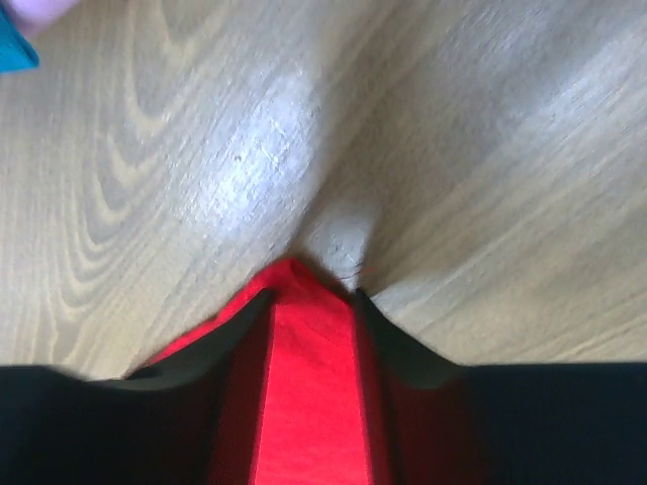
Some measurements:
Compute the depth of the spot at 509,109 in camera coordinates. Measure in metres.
0.104
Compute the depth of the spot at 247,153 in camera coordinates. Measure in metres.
0.126
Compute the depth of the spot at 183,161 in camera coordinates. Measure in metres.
0.131
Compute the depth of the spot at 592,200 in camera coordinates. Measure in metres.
0.113
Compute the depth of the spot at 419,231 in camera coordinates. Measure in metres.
0.130
